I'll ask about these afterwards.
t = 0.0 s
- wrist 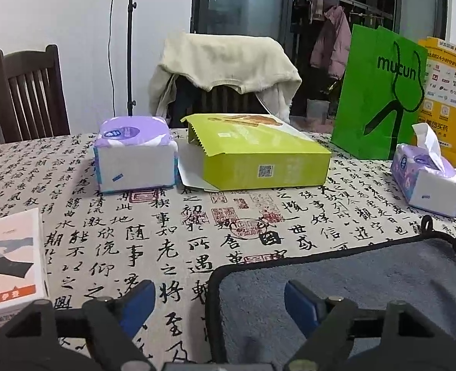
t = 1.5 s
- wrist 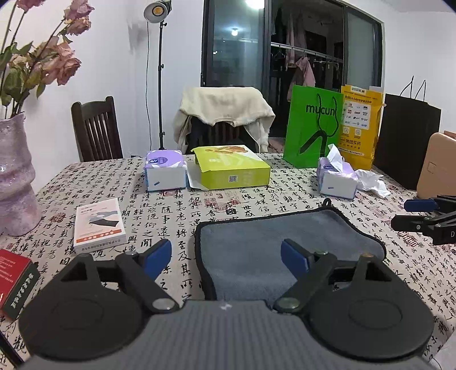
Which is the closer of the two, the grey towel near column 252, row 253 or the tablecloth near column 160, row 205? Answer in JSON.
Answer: {"answer": "grey towel"}
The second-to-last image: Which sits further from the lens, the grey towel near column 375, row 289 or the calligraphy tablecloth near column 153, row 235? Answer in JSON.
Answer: {"answer": "calligraphy tablecloth"}
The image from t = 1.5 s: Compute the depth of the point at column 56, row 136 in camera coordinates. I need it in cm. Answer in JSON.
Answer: {"answer_cm": 56.1}
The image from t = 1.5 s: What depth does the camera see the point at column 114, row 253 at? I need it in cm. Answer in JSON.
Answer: {"answer_cm": 30.0}
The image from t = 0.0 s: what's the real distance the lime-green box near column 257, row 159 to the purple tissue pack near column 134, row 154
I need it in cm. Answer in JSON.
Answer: {"answer_cm": 14.6}
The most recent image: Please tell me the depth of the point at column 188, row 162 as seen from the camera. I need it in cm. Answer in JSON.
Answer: {"answer_cm": 67.8}
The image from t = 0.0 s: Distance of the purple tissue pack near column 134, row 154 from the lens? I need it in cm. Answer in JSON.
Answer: {"answer_cm": 32.0}
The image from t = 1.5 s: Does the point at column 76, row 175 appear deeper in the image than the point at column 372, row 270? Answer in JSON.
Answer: {"answer": true}
